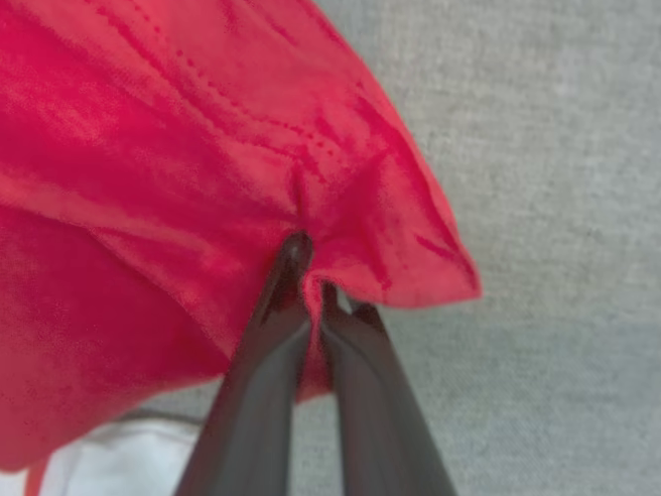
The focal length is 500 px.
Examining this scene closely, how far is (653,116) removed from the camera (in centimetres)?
9.9

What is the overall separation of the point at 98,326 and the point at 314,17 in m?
0.077

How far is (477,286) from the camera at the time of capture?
109mm

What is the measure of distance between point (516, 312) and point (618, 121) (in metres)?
0.044

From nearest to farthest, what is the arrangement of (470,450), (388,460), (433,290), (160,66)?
(388,460) → (160,66) → (433,290) → (470,450)

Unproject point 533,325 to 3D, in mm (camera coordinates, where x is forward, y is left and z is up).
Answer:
(115, -45, -17)

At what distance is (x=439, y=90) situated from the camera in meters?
0.093

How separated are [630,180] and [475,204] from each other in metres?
0.032

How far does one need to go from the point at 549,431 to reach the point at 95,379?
10.8 cm

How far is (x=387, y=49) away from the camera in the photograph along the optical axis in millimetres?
90

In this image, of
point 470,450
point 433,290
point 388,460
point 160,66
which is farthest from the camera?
point 470,450

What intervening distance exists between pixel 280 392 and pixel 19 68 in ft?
0.246

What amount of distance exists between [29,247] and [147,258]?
2.6cm

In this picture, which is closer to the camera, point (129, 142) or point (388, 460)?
point (388, 460)

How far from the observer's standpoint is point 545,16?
0.090 metres

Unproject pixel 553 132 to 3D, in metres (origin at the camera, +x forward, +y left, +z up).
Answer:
(0.099, -0.044, 0.023)

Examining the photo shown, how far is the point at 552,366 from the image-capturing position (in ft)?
0.393

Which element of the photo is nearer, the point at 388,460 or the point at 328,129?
the point at 388,460

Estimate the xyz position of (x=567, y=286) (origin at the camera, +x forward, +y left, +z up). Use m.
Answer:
(0.112, -0.051, -0.008)

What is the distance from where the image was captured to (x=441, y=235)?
10.1cm

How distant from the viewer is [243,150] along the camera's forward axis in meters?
0.090

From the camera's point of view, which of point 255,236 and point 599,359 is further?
point 599,359

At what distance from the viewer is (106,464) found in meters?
0.119
